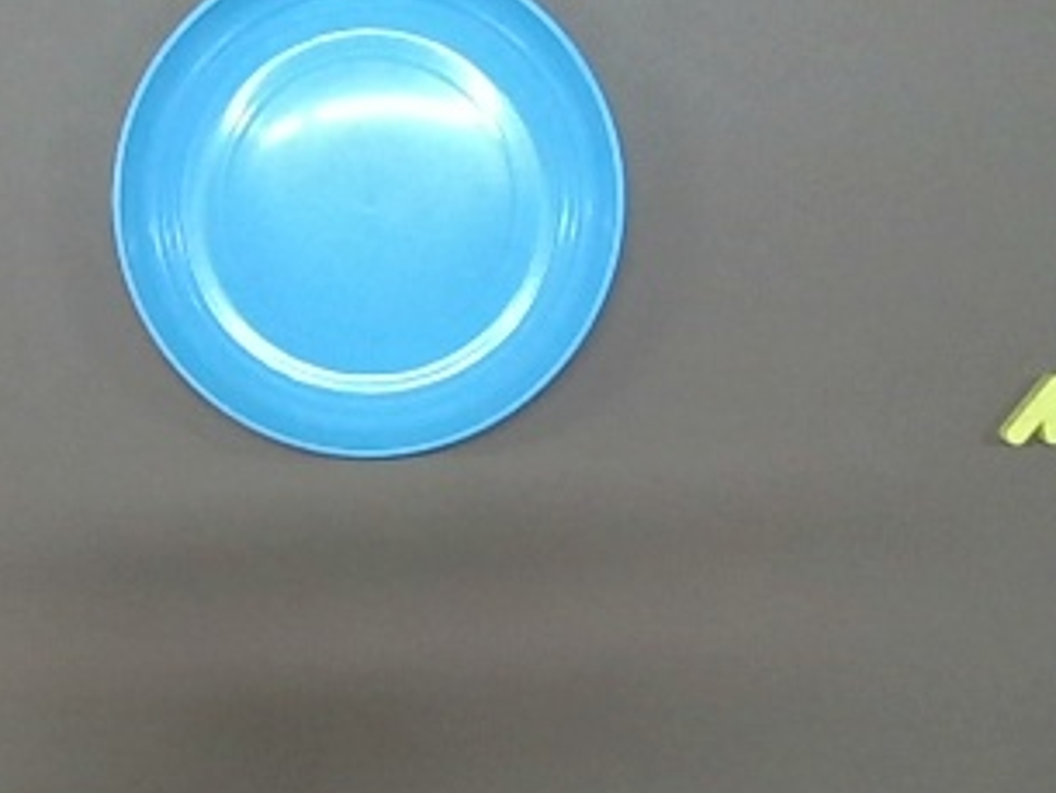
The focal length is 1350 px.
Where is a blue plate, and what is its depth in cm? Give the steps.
Pixel: (372, 154)
Edge pixels: (115, 199), (621, 199)
Apparent size = 621 − 115 = 506 px
Physical size ≈ 19.6 cm
Depth = focal length × physical size ÷ apparent size = 1350 × 19.6 ÷ 506 = 52.3 cm
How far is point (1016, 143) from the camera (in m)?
0.53
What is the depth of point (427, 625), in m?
0.56
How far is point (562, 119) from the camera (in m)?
0.52
